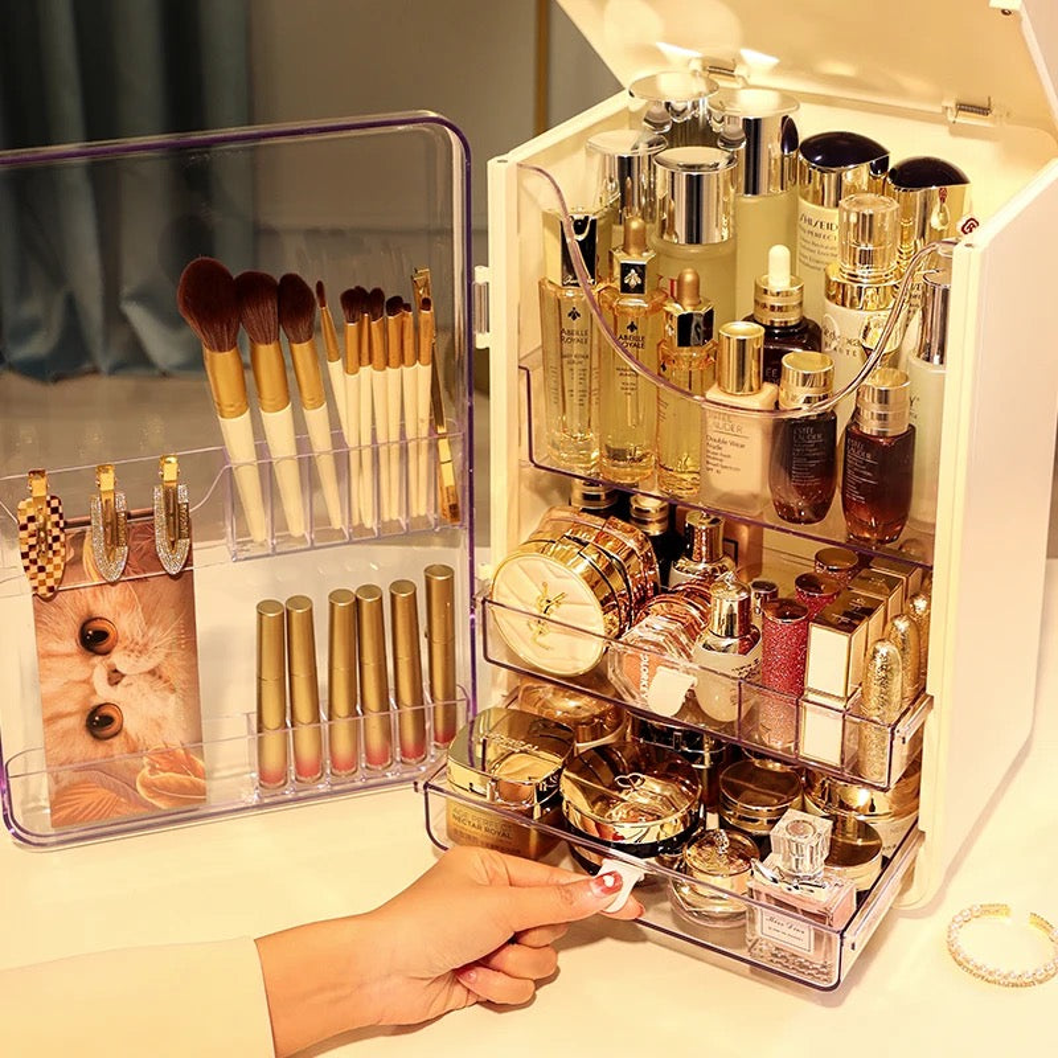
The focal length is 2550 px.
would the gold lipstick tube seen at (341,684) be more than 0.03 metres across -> No
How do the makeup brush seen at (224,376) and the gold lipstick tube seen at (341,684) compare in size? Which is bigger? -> makeup brush
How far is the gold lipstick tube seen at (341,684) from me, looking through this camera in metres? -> 1.52
